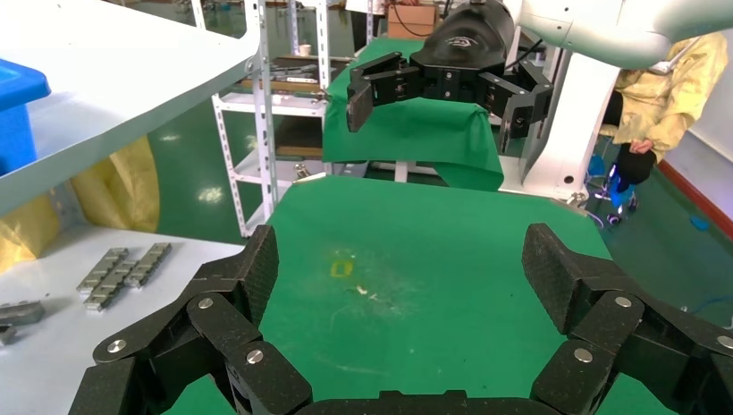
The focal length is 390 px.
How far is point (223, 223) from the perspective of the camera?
2082 millimetres

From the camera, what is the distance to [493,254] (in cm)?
64.2

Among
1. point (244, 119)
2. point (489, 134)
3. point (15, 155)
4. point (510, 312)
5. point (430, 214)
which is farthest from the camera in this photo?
point (244, 119)

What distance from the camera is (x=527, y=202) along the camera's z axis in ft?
2.568

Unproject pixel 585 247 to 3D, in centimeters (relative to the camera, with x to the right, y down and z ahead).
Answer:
(38.0, 6.9, 66.6)

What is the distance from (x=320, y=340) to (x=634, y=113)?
2043mm

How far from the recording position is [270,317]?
0.514 m

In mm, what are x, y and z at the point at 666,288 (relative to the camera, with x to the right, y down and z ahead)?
(1464, 395, 1856)

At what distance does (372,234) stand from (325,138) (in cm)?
79.8

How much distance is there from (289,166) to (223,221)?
1.702 feet

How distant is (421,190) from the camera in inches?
31.67

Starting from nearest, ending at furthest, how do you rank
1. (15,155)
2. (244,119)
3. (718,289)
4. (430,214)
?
1. (15,155)
2. (430,214)
3. (718,289)
4. (244,119)

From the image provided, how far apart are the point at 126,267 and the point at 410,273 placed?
531 mm

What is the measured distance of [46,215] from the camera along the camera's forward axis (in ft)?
2.587

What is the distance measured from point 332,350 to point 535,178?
175.3 cm

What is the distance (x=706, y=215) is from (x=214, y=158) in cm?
319.5

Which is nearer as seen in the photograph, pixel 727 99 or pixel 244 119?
pixel 727 99

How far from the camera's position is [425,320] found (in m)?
0.521

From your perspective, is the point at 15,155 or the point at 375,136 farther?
the point at 375,136

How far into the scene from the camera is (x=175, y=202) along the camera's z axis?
2224 millimetres

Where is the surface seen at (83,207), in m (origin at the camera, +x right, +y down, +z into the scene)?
(-0.623, 0.001, 0.859)

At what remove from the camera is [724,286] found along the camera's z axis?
187.9 cm

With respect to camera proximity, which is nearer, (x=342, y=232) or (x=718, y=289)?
(x=342, y=232)
